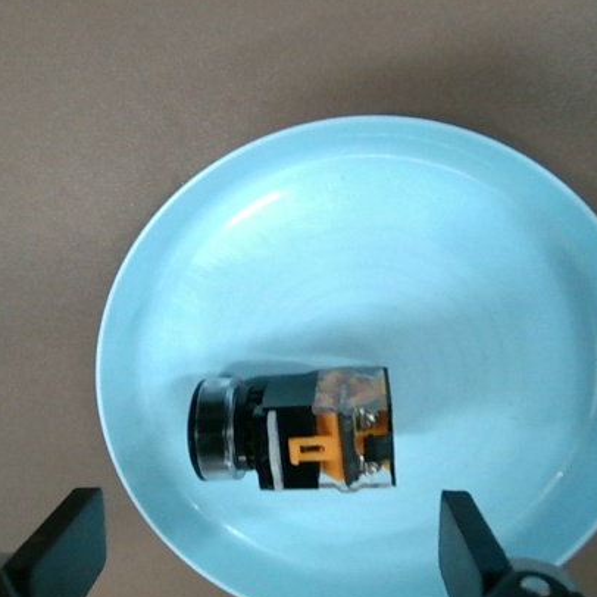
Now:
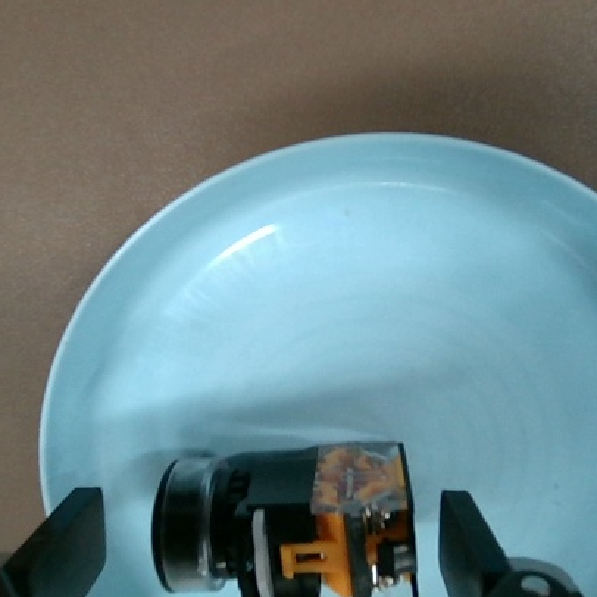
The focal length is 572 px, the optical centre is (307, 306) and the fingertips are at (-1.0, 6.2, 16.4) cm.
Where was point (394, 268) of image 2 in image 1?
[382, 225]
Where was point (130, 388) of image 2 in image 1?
[166, 324]
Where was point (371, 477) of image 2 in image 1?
[360, 389]
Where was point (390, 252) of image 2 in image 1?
[379, 212]
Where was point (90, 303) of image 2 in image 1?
[136, 252]
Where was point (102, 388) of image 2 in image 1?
[143, 323]
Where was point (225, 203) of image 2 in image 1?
[244, 172]
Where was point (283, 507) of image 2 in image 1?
[290, 409]
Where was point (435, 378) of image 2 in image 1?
[415, 315]
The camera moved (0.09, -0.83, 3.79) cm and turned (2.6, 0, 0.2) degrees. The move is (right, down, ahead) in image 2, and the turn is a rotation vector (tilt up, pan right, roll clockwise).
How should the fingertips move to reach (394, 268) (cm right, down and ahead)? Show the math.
Match in image 1: (382, 225)
Lens distortion: small
Without the rotation = (382, 225) rotated by (-2.6, 0, -0.2) degrees = (381, 251)
Disparity in y = 251 - 268 = -17 px
Pixels from centre = 251 - 306 = -55 px
Depth = (focal length * move down - pixels from centre * move ahead) / disparity = (572 * (-0.83) - (-55) * 3.79) / (-17) = (-474.76 - (-208.45)) / (-17) = -266.31 / (-17) = 15.7 cm
Right of the camera = (x - centre x) * depth / focal length = (394 - 307) * 15.7 / 572 = 2.4 cm
Down from the camera = (y - centre y) * depth / focal length = (268 - 306) * 15.7 / 572 = -1.0 cm
From the fingertips = (right, down, depth) - fingertips = (2.4, -1.0, 15.7) - (-1.0, 6.2, 16.4) = (3.4, -7.2, -0.7) cm
Between the fingers? no
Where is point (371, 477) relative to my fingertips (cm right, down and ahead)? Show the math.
Match in image 1: (360, 389)
Lens distortion: small
Without the rotation = (360, 389) rotated by (-2.6, 0, -0.2) degrees = (361, 416)
Disparity in y = 416 - 477 = -61 px
Pixels from centre = 416 - 306 = 110 px
Depth = (focal length * move down - pixels from centre * move ahead) / disparity = (572 * (-0.83) - 110 * 3.79) / (-61) = (-474.76 - 416.9) / (-61) = -891.66 / (-61) = 14.6 cm
Right of the camera = (x - centre x) * depth / focal length = (371 - 307) * 14.6 / 572 = 1.6 cm
Down from the camera = (y - centre y) * depth / focal length = (477 - 306) * 14.6 / 572 = 4.4 cm
From the fingertips = (right, down, depth) - fingertips = (1.6, 4.4, 14.6) - (-1.0, 6.2, 16.4) = (2.6, -1.8, -1.8) cm
Between the fingers? no
